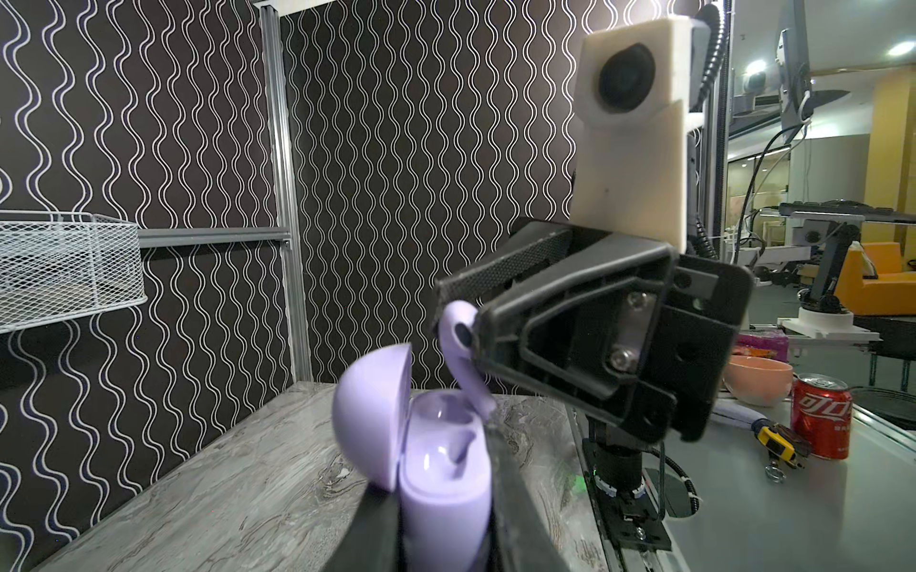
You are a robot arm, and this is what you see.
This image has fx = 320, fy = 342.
A string stretched from the lid seen at x=369, y=411 to the lavender case seen at x=439, y=487 would measure 0.02 m.
In camera coordinates, the lavender earbud has a depth of 0.09 m.
The span of the lid from edge to edge is 0.02 m.
From where the picture was taken, the lid is about 0.07 m away.
